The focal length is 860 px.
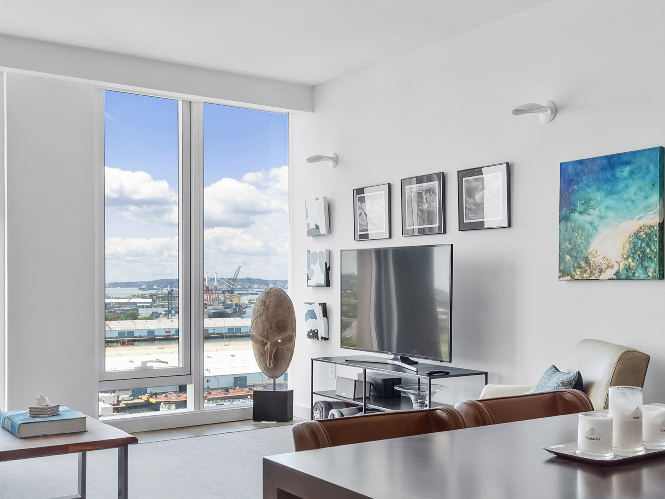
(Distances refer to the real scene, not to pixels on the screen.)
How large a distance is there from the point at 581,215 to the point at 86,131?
358cm

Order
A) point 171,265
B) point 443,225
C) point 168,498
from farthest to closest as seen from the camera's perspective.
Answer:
point 171,265, point 443,225, point 168,498

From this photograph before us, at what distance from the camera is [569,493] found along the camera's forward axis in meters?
1.47

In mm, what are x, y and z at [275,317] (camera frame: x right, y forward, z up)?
(-402, 6386, -515)

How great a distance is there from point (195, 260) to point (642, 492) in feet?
18.2

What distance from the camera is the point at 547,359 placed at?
456cm

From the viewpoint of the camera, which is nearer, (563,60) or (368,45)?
(563,60)

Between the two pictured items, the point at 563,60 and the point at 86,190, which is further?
the point at 86,190

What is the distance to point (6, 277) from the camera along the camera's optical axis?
5.90m

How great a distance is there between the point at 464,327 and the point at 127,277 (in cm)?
271

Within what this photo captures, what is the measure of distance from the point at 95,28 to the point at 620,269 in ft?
11.1

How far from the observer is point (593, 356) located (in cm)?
388

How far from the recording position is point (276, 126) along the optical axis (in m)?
7.15

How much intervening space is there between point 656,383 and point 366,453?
2.49 m

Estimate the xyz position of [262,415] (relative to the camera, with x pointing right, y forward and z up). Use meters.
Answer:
(-0.50, 6.39, -1.25)

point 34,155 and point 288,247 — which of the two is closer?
point 34,155

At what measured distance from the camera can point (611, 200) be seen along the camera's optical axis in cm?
413

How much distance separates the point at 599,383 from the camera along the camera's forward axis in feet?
12.2

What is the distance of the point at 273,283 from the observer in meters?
7.03

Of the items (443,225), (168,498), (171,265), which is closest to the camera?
(168,498)

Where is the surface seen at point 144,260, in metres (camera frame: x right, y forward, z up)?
(-1.39, 6.60, -0.10)

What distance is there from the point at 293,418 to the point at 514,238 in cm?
260

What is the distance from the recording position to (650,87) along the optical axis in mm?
3978
